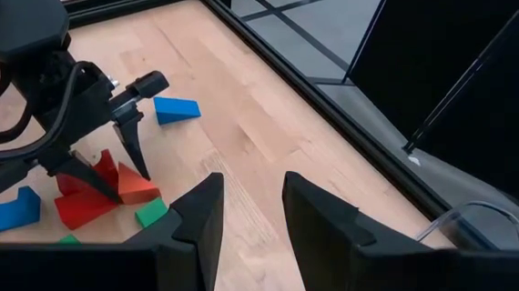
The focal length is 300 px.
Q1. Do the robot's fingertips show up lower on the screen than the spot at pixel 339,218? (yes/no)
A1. No.

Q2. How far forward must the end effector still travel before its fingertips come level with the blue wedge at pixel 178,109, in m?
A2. 0.293

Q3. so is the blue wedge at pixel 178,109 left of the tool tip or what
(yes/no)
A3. Yes.

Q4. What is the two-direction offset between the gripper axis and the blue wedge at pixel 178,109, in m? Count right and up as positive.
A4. (-0.082, -0.058)

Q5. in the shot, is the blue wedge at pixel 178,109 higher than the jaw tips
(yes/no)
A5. Yes.

